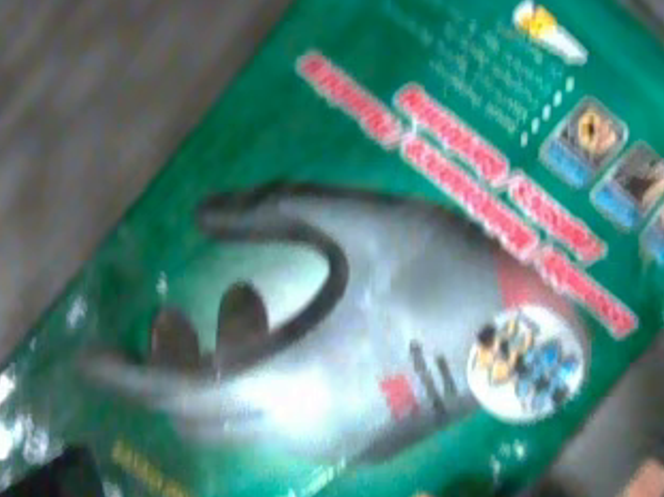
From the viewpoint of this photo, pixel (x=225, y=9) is 7.9 in away.
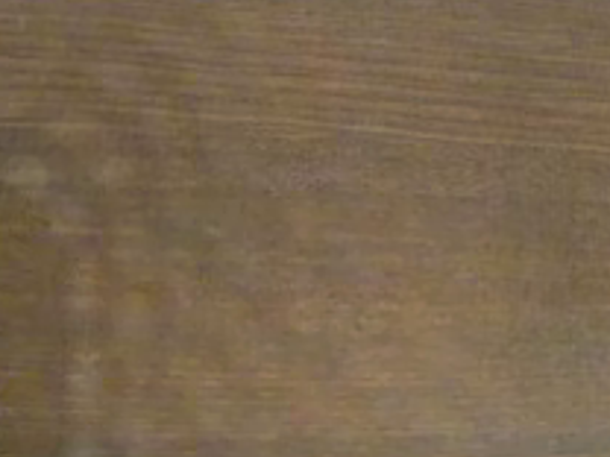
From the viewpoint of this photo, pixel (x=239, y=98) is 17.1 in away.
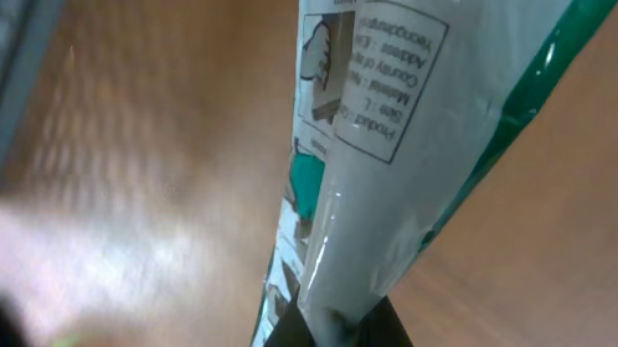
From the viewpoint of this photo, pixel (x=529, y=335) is 9.3 in away.
